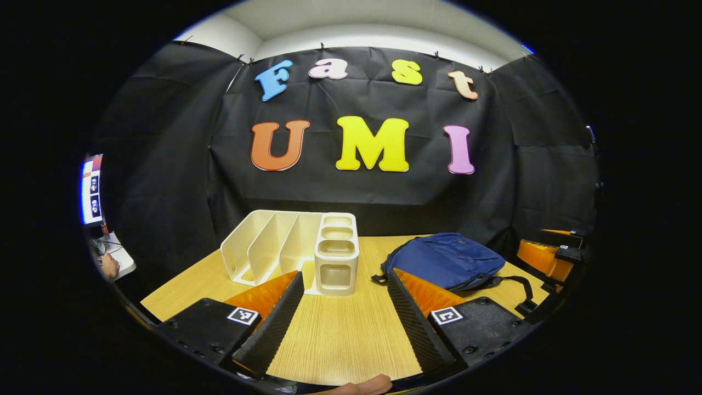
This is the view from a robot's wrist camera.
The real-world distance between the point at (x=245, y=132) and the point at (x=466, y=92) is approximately one hundred twenty-eight centimetres.
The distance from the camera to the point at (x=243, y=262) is forty-three centimetres.
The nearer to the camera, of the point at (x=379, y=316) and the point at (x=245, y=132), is the point at (x=379, y=316).
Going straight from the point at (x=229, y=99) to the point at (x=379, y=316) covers one hundred twenty-nine centimetres.
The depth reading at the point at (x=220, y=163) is seventy-two centimetres.
